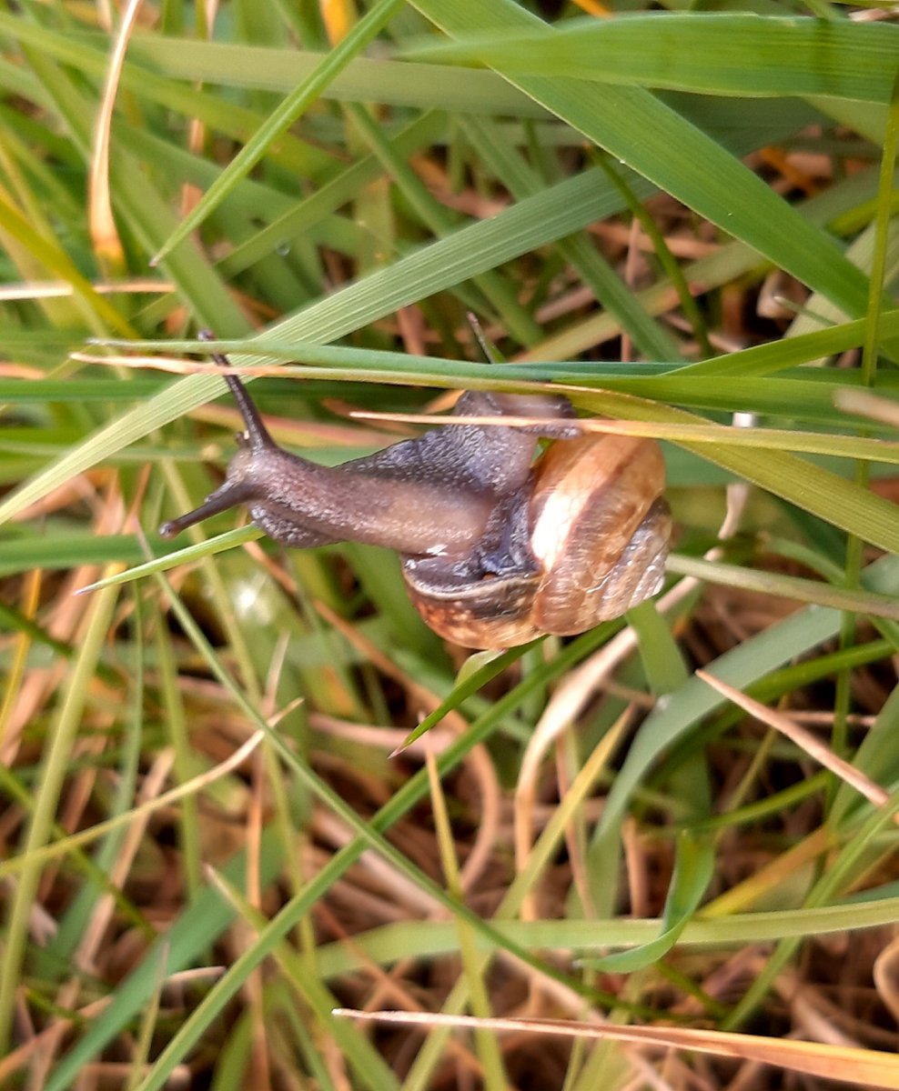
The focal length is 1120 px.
Can you estimate how long the brown shell at (x=568, y=549) is in centimetres? 2.1
I'd like the distance from the camera to the brown shell at (x=568, y=549). Answer in centimetres. 8.6
